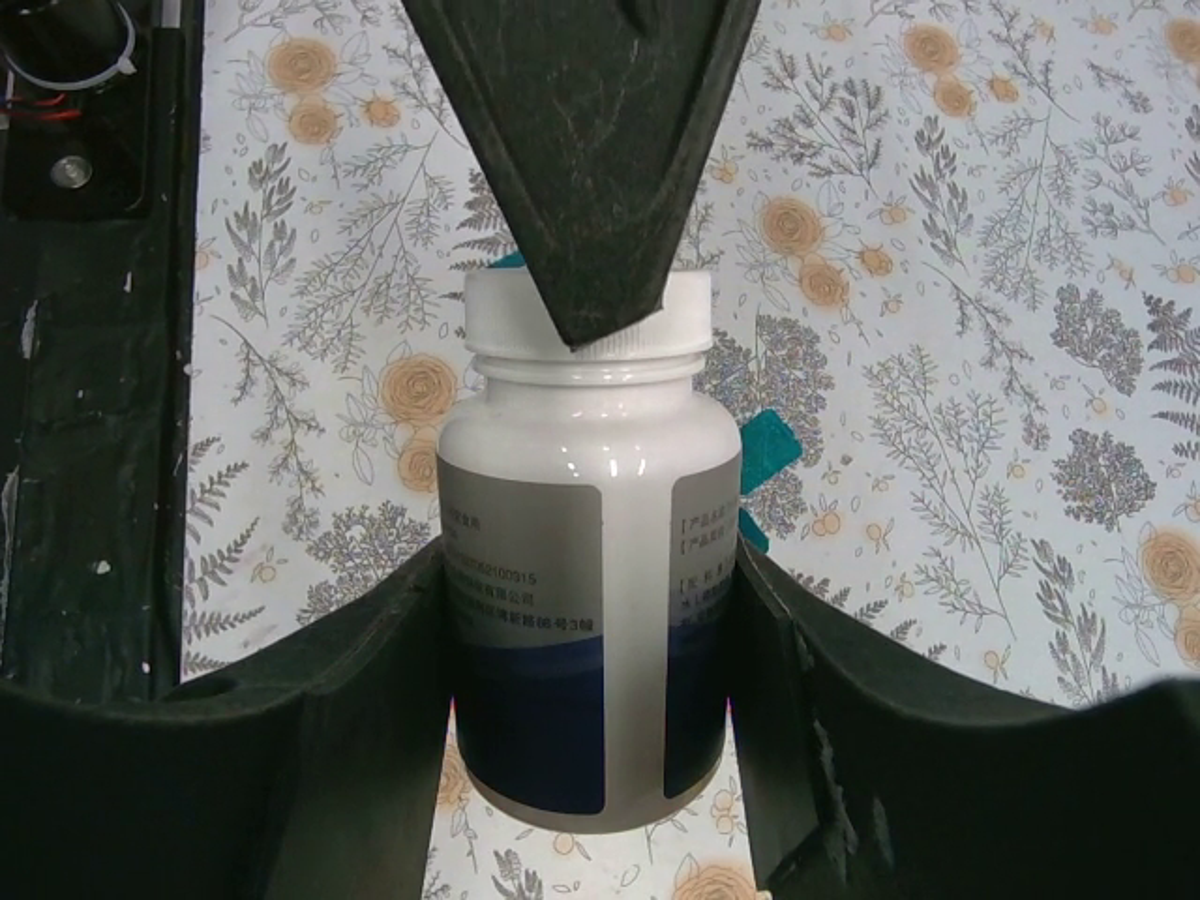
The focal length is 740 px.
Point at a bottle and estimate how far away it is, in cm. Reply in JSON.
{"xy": [589, 473], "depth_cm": 10.2}
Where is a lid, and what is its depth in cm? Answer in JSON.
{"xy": [510, 327], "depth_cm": 10.3}
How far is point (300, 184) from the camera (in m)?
0.41
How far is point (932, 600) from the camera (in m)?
0.39
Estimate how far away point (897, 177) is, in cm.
45.7
